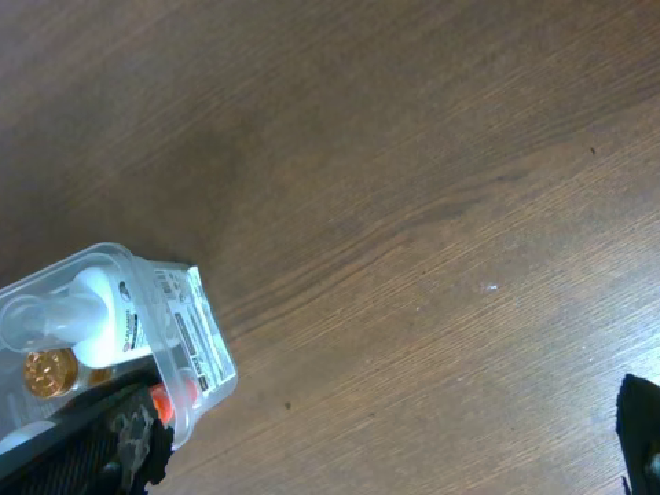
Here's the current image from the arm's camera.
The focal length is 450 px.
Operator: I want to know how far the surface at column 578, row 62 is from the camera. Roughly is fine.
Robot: 0.31 meters
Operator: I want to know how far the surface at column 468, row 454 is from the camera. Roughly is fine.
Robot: 0.32 meters
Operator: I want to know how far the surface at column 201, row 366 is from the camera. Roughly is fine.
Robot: 0.31 meters
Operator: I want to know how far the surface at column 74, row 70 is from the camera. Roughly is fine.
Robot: 0.41 meters
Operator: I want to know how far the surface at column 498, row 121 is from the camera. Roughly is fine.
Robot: 0.33 meters
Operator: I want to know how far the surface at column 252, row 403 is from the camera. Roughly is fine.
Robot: 0.36 meters
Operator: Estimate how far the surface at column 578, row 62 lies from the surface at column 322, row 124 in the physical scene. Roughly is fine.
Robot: 0.20 meters
